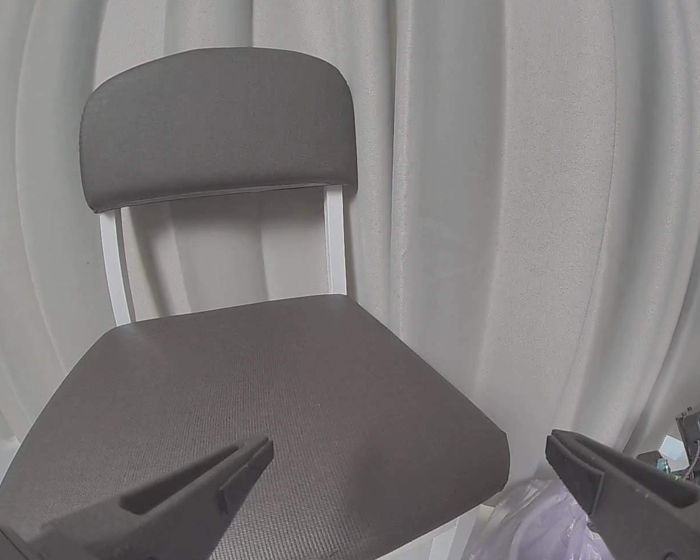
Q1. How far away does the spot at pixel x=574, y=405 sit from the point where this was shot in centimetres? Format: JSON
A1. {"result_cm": 40.2}

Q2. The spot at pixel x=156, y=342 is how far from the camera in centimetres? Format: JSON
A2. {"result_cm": 31.5}

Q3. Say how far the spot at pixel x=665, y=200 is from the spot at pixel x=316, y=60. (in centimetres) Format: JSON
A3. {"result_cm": 52.0}

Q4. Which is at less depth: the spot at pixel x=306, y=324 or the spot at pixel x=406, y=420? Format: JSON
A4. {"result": "spot at pixel x=406, y=420"}

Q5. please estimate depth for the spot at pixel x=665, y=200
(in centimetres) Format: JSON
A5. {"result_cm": 24.3}

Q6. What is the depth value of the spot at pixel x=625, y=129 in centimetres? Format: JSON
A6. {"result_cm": 26.6}

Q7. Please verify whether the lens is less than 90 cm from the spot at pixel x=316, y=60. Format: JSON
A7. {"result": true}

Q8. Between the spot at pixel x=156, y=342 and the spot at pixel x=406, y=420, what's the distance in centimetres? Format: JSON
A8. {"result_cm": 29.1}

